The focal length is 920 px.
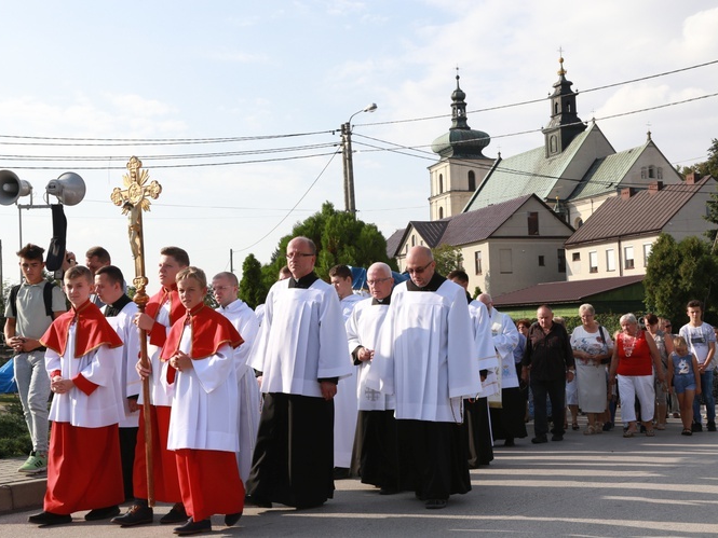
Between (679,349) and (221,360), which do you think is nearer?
(221,360)

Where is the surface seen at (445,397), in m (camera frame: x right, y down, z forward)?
(0.76, 1.12, 8.09)

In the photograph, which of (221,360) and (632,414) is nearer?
(221,360)

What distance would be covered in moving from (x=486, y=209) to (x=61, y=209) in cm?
6929

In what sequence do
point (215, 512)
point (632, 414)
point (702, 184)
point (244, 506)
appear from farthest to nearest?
1. point (702, 184)
2. point (632, 414)
3. point (244, 506)
4. point (215, 512)

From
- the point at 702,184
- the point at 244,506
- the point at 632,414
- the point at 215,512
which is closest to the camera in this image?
the point at 215,512

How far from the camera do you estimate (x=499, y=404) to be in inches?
488

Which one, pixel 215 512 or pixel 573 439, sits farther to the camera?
pixel 573 439

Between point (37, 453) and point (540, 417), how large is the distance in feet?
22.7

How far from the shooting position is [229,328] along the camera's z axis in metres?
7.28

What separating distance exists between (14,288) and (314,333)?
3453mm

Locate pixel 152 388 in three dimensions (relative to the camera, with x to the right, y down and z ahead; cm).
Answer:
(-172, 100, 769)

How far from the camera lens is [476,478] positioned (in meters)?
9.66

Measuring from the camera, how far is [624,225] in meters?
62.4

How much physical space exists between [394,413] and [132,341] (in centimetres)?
249

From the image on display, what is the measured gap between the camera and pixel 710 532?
6.62 metres

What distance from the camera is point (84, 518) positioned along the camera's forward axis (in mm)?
7769

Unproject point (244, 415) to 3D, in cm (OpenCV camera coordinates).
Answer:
(-102, 131, 825)

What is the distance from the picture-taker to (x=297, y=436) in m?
7.76

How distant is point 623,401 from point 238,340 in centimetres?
770

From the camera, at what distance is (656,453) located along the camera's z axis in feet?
36.8

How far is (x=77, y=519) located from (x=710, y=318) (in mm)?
39924

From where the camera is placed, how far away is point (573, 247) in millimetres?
67396
